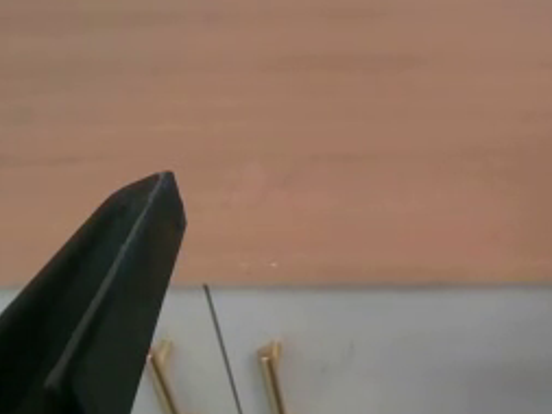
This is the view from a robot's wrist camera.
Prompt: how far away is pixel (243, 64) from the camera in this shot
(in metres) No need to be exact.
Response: approx. 0.63 metres

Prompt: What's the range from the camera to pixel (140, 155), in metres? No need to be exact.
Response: approx. 0.53 metres

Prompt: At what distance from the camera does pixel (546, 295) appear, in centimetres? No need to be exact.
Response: approx. 42 centimetres

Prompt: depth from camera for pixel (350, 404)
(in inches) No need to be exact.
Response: approx. 21 inches

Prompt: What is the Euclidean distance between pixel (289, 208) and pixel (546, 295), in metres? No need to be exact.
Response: approx. 0.17 metres

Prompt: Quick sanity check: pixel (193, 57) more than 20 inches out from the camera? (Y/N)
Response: Y

